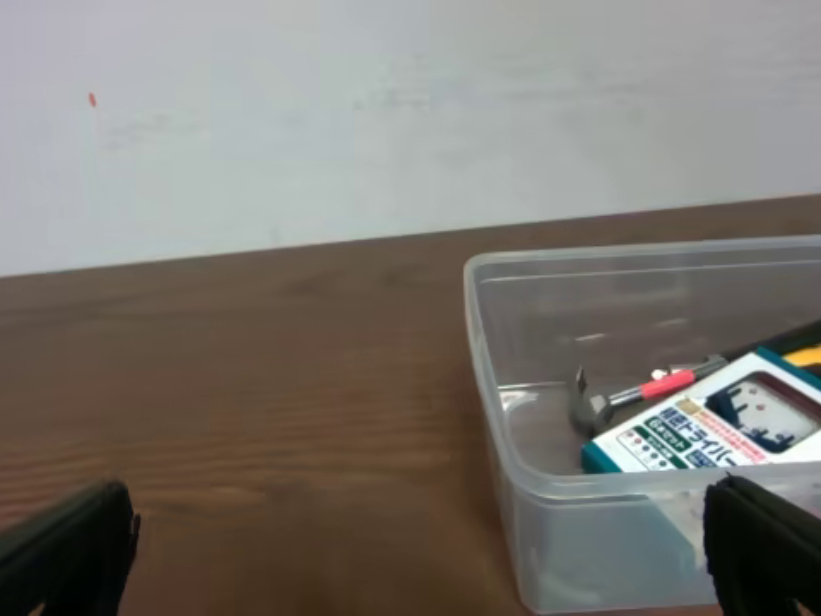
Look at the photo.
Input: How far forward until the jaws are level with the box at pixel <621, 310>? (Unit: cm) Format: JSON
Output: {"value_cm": 25.2}
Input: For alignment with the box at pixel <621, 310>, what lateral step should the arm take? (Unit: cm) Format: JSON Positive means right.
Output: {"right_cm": 12.2}
